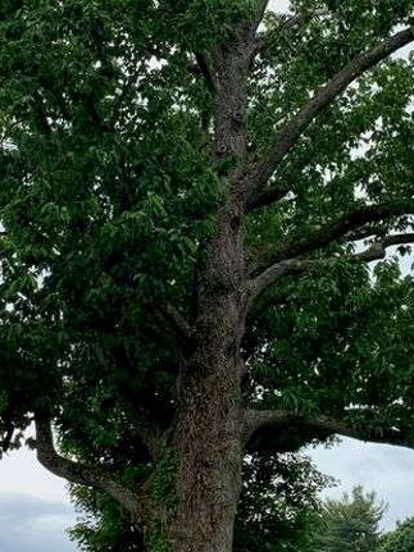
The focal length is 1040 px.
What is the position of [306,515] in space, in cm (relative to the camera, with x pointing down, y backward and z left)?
(634, -2902, -268)

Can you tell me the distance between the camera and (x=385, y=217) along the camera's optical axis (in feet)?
64.7

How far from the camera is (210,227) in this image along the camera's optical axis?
51.1 feet

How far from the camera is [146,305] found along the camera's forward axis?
1694 cm

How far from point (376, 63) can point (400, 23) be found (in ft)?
3.13

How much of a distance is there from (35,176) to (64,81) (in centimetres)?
150

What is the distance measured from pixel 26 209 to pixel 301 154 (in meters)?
7.97

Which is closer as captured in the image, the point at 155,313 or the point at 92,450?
the point at 155,313

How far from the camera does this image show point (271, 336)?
23818 mm

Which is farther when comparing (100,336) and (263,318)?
(263,318)

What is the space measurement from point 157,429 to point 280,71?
8396 mm

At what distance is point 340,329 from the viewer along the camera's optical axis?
18.8 m

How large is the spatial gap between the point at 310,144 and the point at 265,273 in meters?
3.45

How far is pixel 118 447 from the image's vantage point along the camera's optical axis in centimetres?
2439

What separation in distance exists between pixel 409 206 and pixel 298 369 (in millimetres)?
3830

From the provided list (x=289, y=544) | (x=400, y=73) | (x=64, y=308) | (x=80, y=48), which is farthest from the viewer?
(x=289, y=544)

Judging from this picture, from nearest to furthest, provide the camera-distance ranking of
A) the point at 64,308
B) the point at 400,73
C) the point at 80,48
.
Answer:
the point at 80,48, the point at 64,308, the point at 400,73

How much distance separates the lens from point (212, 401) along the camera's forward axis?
18.5 metres

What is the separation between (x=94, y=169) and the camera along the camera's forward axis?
581 inches

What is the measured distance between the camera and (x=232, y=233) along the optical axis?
19251 millimetres

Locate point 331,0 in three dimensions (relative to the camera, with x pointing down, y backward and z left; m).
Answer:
(-5.53, -20.47, -2.51)

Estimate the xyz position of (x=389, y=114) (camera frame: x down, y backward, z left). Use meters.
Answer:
(-3.16, -20.25, -3.58)
